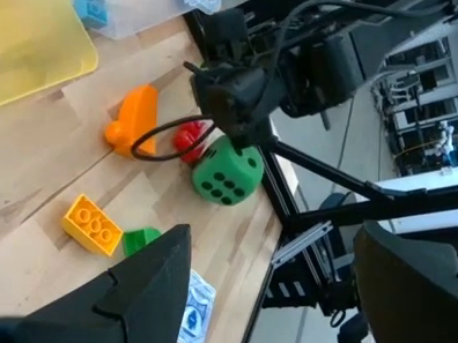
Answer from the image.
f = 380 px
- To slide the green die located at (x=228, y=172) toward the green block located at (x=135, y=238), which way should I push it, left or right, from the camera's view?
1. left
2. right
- 1
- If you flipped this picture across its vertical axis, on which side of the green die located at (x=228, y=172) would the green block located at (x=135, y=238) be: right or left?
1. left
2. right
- 2
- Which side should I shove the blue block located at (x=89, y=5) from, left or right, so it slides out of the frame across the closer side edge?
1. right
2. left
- 1
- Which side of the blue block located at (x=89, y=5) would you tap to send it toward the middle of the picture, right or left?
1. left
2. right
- 1
